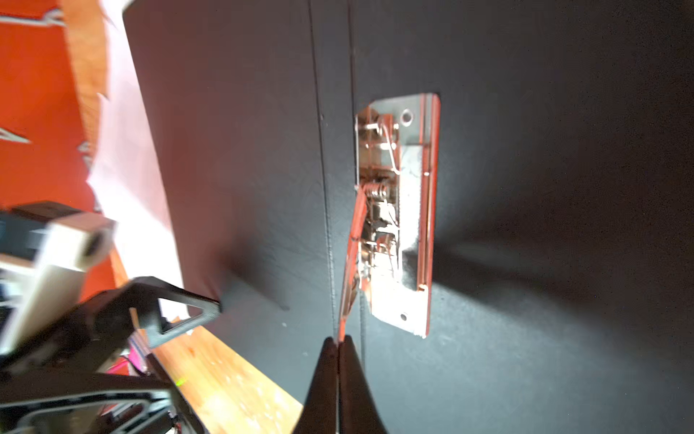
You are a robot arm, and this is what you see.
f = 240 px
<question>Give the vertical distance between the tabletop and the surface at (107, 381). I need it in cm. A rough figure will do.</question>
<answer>about 9 centimeters</answer>
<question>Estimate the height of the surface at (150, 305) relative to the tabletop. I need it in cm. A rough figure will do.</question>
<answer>about 4 centimeters</answer>
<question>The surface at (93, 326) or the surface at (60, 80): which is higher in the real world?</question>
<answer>the surface at (93, 326)</answer>
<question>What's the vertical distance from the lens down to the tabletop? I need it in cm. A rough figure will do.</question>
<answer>about 11 centimeters</answer>
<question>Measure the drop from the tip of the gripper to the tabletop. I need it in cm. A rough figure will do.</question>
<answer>about 4 centimeters</answer>
